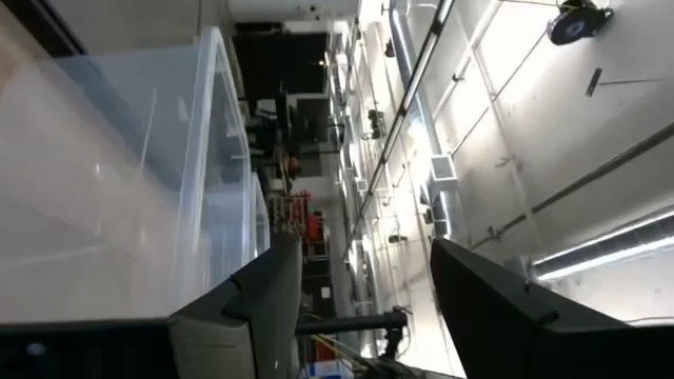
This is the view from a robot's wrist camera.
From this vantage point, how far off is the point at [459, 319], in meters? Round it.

0.09 m

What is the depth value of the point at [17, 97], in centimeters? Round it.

23 cm

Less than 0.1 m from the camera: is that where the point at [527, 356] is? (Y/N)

Y

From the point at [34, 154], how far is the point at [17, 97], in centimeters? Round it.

4 cm

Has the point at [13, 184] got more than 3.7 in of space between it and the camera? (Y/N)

Y

